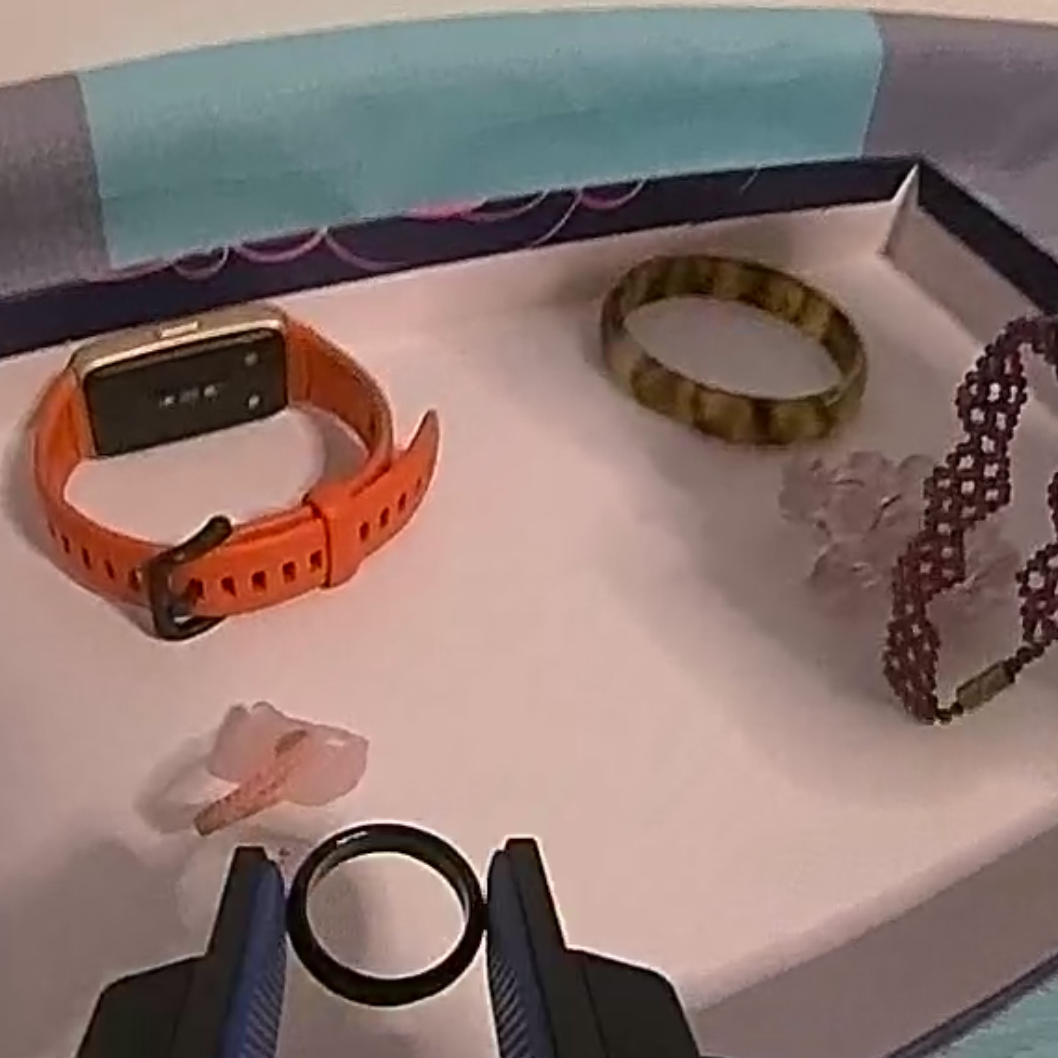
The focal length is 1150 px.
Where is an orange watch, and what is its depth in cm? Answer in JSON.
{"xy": [166, 383], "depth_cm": 21.2}
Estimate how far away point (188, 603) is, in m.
0.185
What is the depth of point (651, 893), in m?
0.160
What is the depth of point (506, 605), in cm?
19.7
